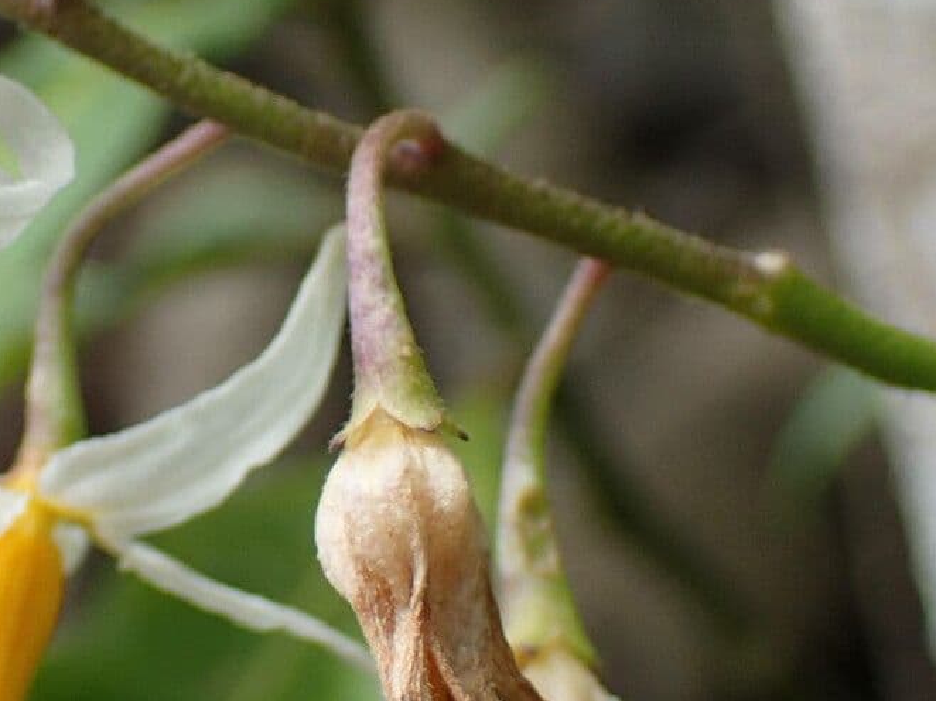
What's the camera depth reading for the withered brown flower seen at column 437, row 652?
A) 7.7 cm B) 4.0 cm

A

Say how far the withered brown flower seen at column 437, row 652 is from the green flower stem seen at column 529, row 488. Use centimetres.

1.1 cm.

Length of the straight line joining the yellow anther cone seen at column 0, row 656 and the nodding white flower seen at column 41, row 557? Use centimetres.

0.3 cm.

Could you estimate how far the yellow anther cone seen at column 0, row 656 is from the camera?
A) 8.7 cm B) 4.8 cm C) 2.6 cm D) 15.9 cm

A

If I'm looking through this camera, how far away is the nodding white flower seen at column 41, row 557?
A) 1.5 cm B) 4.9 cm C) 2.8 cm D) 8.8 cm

D

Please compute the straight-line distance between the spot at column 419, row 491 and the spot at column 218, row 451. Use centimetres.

1.1 cm.

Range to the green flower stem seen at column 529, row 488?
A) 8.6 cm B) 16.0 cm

A

